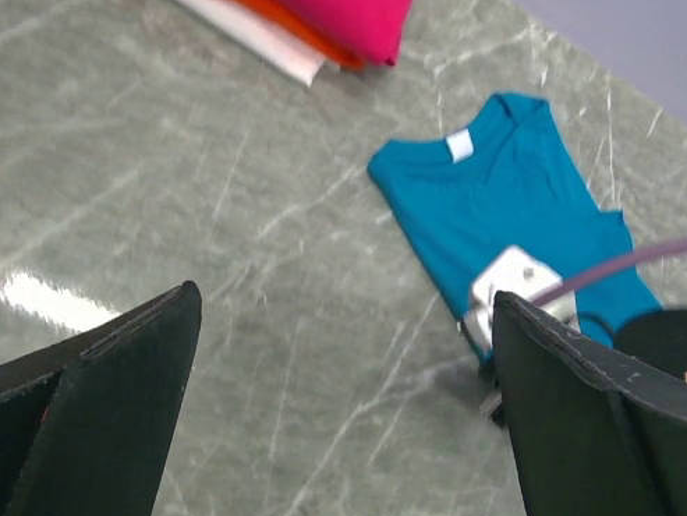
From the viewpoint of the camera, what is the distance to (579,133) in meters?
0.585

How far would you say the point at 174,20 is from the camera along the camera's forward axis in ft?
1.390

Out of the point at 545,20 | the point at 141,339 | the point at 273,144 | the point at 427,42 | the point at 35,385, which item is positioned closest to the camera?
the point at 35,385

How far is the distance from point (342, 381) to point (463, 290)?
131 mm

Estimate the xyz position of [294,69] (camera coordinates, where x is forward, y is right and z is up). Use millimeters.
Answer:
(444, -40, 155)

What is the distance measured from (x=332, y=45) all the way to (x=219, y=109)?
10.7 cm

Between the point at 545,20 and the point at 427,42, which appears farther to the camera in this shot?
the point at 545,20

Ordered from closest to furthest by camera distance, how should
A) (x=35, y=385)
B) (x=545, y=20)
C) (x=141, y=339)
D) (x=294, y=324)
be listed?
(x=35, y=385)
(x=141, y=339)
(x=294, y=324)
(x=545, y=20)

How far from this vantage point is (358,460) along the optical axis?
39.0cm

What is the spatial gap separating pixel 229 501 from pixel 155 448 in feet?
0.833

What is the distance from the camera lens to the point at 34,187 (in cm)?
35.2

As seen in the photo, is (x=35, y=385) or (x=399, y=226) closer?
(x=35, y=385)

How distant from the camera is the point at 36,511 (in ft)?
0.268

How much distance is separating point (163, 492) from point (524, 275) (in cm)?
25.0

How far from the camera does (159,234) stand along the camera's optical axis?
376 millimetres

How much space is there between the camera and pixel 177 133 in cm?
40.1

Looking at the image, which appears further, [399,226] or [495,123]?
[495,123]

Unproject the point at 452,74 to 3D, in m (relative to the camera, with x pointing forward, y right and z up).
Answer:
(0.530, 0.108, 0.182)

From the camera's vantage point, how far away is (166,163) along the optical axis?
15.39 inches

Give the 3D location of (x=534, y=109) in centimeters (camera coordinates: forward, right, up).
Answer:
(55.4, 19.9, 15.5)

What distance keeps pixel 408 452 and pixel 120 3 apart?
0.400m

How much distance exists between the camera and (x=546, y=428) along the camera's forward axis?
0.105 metres

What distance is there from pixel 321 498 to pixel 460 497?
11.2 centimetres
